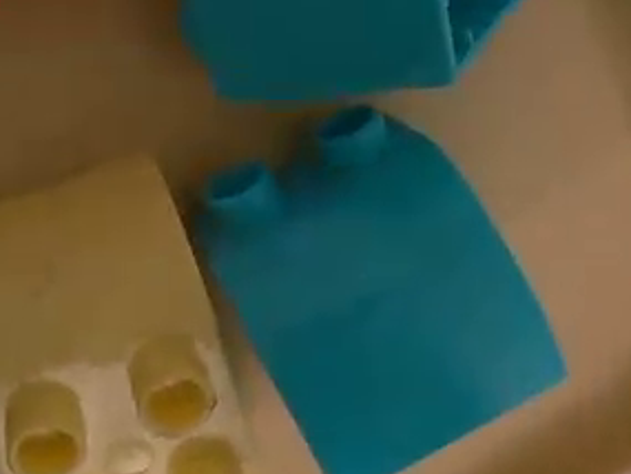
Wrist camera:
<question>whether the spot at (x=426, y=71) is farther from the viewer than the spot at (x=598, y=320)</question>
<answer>nope</answer>
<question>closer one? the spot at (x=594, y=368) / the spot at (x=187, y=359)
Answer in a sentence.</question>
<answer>In this photo, of the spot at (x=594, y=368) and the spot at (x=187, y=359), the one closer to the camera is the spot at (x=187, y=359).</answer>
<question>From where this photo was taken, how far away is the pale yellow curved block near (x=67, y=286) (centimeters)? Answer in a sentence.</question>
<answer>The pale yellow curved block near (x=67, y=286) appears at a camera distance of 10.1 centimetres.</answer>
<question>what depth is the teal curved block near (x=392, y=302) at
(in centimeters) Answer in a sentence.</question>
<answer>The camera is separated from the teal curved block near (x=392, y=302) by 10.3 centimetres.</answer>
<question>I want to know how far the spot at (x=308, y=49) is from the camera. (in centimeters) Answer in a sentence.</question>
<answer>The photo places the spot at (x=308, y=49) at a depth of 9.4 centimetres.</answer>
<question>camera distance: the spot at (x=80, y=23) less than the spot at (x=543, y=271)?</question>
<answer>yep</answer>
